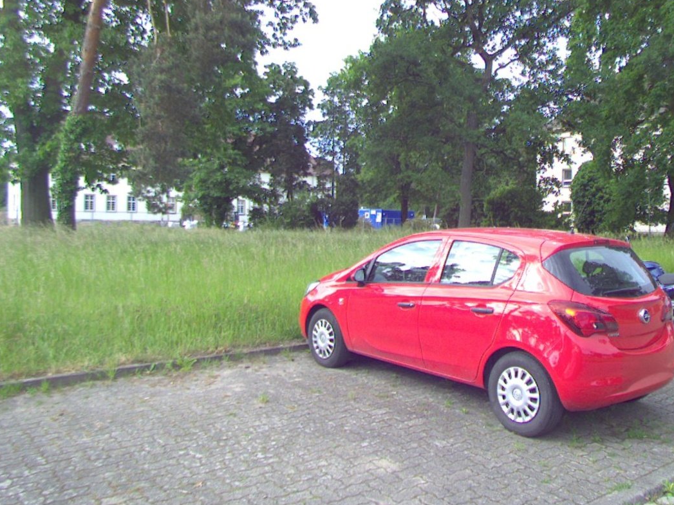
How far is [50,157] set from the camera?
84.2 ft

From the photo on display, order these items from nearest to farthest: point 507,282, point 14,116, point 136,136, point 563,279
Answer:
1. point 563,279
2. point 507,282
3. point 136,136
4. point 14,116

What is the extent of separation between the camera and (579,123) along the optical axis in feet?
83.2

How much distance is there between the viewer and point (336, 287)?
261 inches

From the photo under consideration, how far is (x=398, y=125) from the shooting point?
2840cm

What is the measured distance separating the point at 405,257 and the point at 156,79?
16.5 m

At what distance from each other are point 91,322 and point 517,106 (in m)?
22.3

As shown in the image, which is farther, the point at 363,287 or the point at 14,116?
the point at 14,116

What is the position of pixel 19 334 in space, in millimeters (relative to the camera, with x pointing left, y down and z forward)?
(3071, 764, 6490)

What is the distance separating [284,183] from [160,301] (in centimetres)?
4390

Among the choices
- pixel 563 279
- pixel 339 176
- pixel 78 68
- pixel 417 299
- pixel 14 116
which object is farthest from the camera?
pixel 339 176

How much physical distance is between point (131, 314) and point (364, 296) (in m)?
2.68

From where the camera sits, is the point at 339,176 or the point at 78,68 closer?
the point at 78,68

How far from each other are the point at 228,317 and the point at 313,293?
3.72 feet

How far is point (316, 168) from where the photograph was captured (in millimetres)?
51943

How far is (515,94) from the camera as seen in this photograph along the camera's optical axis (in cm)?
2764

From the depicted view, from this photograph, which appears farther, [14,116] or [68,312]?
[14,116]

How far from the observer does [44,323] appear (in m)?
6.90

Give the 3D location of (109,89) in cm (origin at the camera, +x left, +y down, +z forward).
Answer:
(889, -617, 2546)

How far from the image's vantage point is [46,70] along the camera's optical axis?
2567 cm

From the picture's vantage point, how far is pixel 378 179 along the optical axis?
171ft

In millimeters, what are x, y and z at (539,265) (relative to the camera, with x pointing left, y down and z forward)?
(-1540, 95, 4763)

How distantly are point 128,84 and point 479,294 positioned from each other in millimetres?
22947
